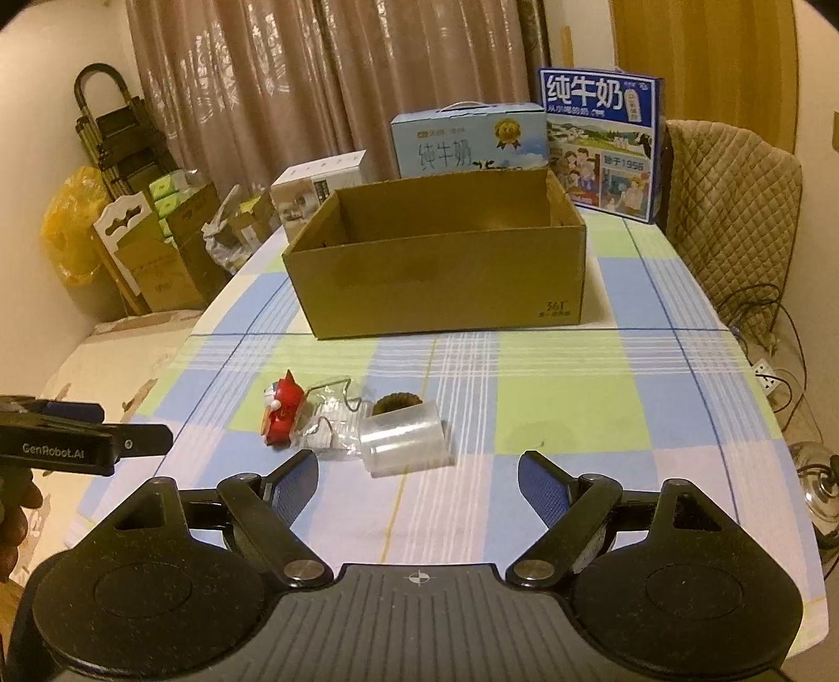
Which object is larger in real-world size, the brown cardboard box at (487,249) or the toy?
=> The brown cardboard box.
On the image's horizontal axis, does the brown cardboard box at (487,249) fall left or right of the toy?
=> Right.
